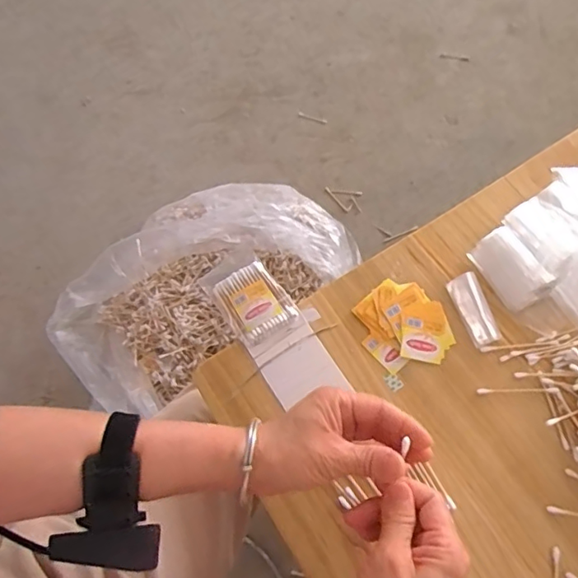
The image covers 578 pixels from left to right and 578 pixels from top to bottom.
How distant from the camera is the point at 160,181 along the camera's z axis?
115.4 centimetres

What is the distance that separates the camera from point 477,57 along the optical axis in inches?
47.55

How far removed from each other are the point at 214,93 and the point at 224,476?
3.590 ft

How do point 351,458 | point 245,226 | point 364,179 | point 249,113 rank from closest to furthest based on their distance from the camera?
1. point 351,458
2. point 245,226
3. point 364,179
4. point 249,113

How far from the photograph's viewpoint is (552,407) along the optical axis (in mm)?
448

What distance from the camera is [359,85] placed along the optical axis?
3.977 ft

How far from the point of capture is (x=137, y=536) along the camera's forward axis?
0.353 meters

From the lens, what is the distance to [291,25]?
135.3 cm

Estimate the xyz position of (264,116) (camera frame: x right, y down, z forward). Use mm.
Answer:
(-56, -397, 1215)

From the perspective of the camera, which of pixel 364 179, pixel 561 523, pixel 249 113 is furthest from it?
pixel 249 113

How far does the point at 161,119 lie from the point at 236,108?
18.7cm

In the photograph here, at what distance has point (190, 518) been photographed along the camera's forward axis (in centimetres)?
47.0

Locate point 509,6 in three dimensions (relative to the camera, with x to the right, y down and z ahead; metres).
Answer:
(0.533, -0.684, 1.277)

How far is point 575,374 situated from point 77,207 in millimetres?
1030

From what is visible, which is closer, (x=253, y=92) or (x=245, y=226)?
(x=245, y=226)

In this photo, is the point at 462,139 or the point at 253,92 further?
the point at 253,92

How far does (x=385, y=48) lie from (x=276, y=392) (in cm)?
106.7

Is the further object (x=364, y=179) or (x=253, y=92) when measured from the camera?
(x=253, y=92)

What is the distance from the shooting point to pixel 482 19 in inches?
50.04

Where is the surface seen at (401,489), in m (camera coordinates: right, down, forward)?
(0.074, 0.133, 0.350)

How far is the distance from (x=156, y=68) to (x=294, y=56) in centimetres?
34.6

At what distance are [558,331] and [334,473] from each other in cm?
25.8

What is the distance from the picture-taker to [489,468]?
438 mm
